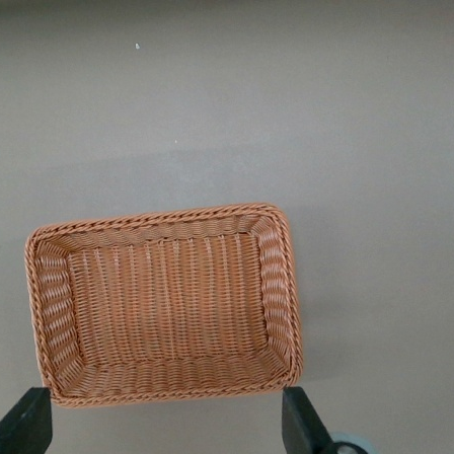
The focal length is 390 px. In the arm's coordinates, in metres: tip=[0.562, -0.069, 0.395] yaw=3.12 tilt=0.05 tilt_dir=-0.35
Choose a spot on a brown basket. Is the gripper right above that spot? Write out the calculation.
Brown basket: pixel (159, 306)
Spot straight below the gripper: (200, 273)
Gap right in the picture ≈ -0.057 m
Gap up in the picture ≈ -0.047 m
Picture right, in the arm's axes = (cos(yaw), sin(yaw)) = (cos(3.12), sin(3.12)) = (-1.000, 0.022)
Picture up, in the arm's axes = (-sin(yaw), cos(yaw)) = (-0.022, -1.000)
Move = gap right · picture right + gap up · picture up = -0.057 · (-1.000, 0.022) + (-0.047) · (-0.022, -1.000) = (0.058, 0.046) m
Goal = tip + move = (0.562, -0.069) + (0.058, 0.046) = (0.620, -0.023) m
Length of the move = √(0.058² + 0.046²) = 0.074 m
Lined up (within 0.02 m)? 0.074 ≥ 0.02, so no
